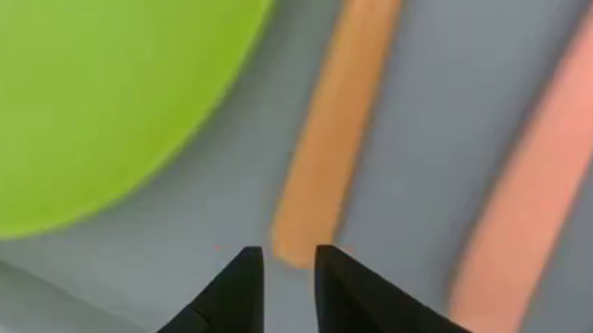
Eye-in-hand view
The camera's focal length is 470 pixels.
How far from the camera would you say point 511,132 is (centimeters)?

14.0

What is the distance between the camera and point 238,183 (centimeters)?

15.6

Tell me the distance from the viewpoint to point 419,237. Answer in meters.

0.151

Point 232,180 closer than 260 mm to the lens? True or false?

true

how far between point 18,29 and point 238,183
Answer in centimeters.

9.2

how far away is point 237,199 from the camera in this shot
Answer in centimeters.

15.8

